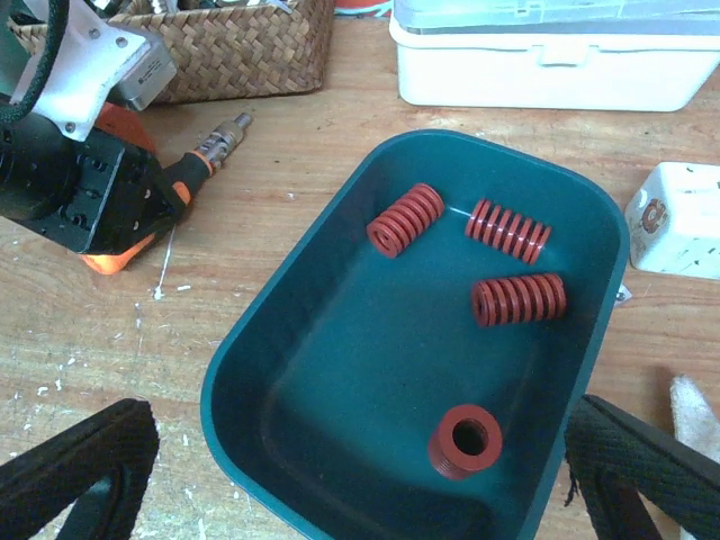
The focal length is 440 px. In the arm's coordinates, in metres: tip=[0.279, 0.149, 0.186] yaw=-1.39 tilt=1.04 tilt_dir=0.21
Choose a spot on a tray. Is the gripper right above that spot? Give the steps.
Tray: at (338, 371)
Where the gripper would land: (379, 497)
Error right in the image: about -0.024 m
Error up in the image: about 0.070 m
Image right, in the arm's axes = (cos(yaw), sin(yaw)) = (cos(-1.39), sin(-1.39)) = (0.180, -0.984)
Image up, in the arm's axes = (-sin(yaw), cos(yaw)) = (0.984, 0.180)
Move = error right * image right + error up * image up = -0.024 * (0.180, -0.984) + 0.070 * (0.984, 0.180) = (0.065, 0.036) m
Goal = tip + move = (0.279, 0.149) + (0.065, 0.036) = (0.344, 0.185) m
Length of the move = sqrt(0.065^2 + 0.036^2) = 0.074 m
Lined up (within 0.02 m)? 0.074 >= 0.02, so no
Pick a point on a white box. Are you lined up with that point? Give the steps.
White box: at (540, 56)
Where the gripper would land: (379, 497)
Error right in the image: about 0.136 m
Error up in the image: about 0.303 m
Image right, in the arm's axes = (cos(yaw), sin(yaw)) = (cos(-1.39), sin(-1.39)) = (0.180, -0.984)
Image up, in the arm's axes = (-sin(yaw), cos(yaw)) = (0.984, 0.180)
Move = error right * image right + error up * image up = 0.136 * (0.180, -0.984) + 0.303 * (0.984, 0.180) = (0.323, -0.079) m
Goal = tip + move = (0.279, 0.149) + (0.323, -0.079) = (0.602, 0.070) m
Length of the move = sqrt(0.323^2 + (-0.079)^2) = 0.333 m
Lined up (within 0.02 m)? 0.333 >= 0.02, so no
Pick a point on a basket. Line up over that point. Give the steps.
Basket: at (225, 46)
Where the gripper would land: (379, 497)
Error right in the image: about -0.121 m
Error up in the image: about 0.333 m
Image right, in the arm's axes = (cos(yaw), sin(yaw)) = (cos(-1.39), sin(-1.39)) = (0.180, -0.984)
Image up, in the arm's axes = (-sin(yaw), cos(yaw)) = (0.984, 0.180)
Move = error right * image right + error up * image up = -0.121 * (0.180, -0.984) + 0.333 * (0.984, 0.180) = (0.306, 0.179) m
Goal = tip + move = (0.279, 0.149) + (0.306, 0.179) = (0.585, 0.328) m
Length of the move = sqrt(0.306^2 + 0.179^2) = 0.355 m
Lined up already (within 0.02 m)? 0.355 >= 0.02, so no
